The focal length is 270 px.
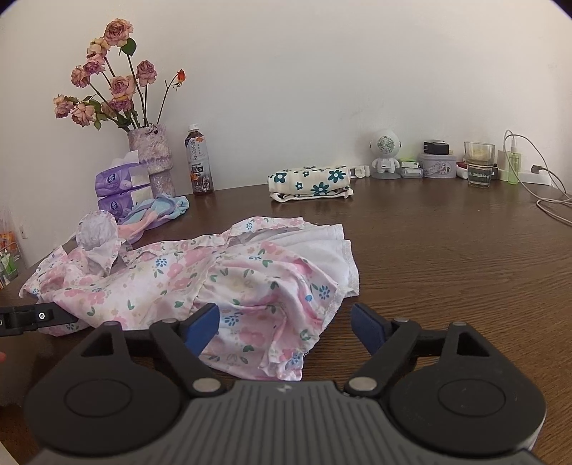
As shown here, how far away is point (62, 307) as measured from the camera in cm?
17.5

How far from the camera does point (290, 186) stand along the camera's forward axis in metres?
0.532

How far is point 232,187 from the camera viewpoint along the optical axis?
0.792 m

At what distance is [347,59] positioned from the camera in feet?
1.988

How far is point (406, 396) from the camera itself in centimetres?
4.8

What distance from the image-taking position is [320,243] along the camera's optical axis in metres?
0.209

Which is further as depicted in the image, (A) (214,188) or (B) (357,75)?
(A) (214,188)

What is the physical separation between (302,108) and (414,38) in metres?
0.419

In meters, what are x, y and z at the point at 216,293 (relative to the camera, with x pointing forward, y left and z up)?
(0.149, 0.041, -0.030)

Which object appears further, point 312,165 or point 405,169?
point 312,165

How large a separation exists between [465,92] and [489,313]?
75.6 centimetres

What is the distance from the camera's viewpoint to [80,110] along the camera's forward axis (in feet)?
1.624

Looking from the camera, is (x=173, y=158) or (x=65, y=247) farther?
(x=173, y=158)

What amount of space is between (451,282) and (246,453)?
243 millimetres

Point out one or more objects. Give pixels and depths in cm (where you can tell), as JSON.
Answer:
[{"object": "folded flowered cloth", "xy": [309, 182], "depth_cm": 52.5}, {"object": "bottle", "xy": [198, 165], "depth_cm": 71.6}, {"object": "glass tumbler", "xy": [479, 163]}, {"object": "vase", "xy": [152, 157], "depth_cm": 67.6}, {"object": "wooden table", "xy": [464, 258], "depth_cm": 24.9}]

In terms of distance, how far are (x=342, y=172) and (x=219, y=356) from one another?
44.4 centimetres

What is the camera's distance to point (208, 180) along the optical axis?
0.746 metres

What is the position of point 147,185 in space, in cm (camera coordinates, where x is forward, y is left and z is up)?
(65.9, 38.6, 15.7)
